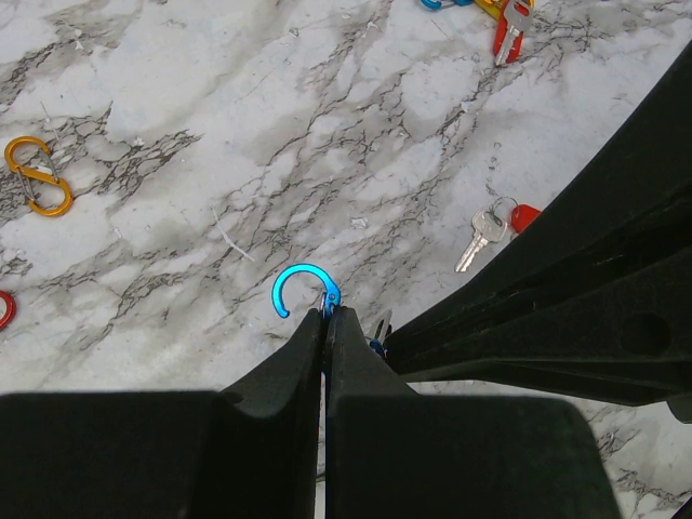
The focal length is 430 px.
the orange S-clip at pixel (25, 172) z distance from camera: 24.2 cm
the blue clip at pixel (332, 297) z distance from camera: 14.6 cm
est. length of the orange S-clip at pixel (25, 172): 5.3 cm
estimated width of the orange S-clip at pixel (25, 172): 2.0 cm
